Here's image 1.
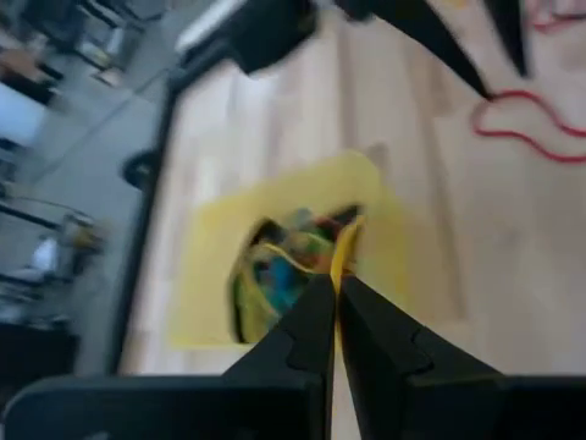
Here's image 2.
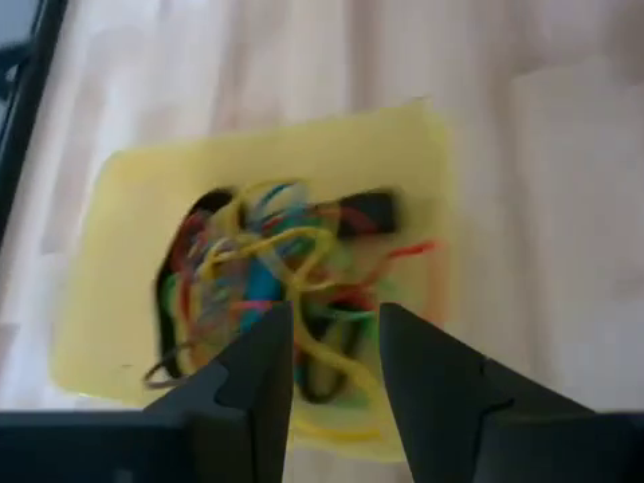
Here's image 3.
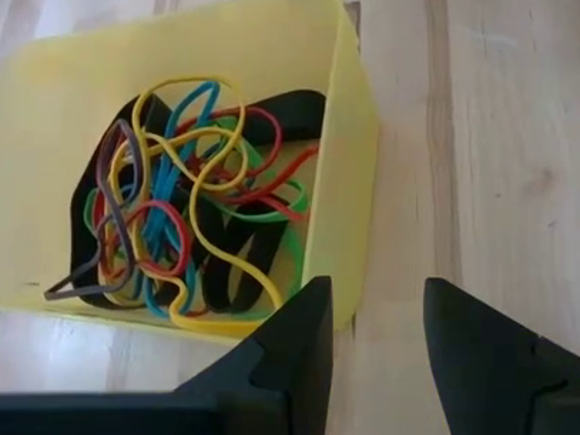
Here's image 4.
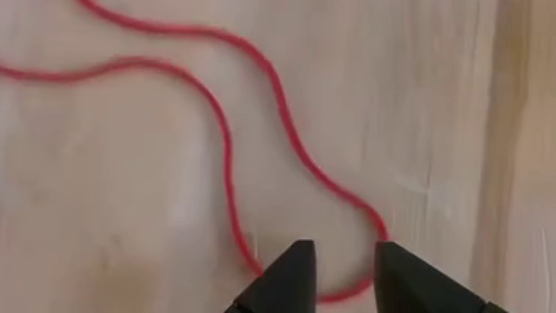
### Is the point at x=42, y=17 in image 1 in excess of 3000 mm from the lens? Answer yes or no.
yes

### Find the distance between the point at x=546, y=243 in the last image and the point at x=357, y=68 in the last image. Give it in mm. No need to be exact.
about 75 mm

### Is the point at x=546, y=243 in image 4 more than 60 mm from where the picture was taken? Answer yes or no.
yes

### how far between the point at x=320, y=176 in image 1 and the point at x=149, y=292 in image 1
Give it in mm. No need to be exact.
about 305 mm

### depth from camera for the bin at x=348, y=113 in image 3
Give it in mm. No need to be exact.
about 163 mm

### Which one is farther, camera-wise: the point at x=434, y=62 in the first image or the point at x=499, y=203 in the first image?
the point at x=434, y=62 in the first image

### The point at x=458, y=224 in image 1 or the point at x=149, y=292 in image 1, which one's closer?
the point at x=458, y=224 in image 1

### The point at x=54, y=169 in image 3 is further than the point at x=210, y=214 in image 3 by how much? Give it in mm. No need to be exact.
about 67 mm

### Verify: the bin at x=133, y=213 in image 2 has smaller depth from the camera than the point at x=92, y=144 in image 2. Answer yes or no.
yes

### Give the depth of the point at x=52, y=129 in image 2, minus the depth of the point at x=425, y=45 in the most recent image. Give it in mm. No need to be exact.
232 mm

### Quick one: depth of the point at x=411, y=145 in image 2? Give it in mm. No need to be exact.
about 183 mm

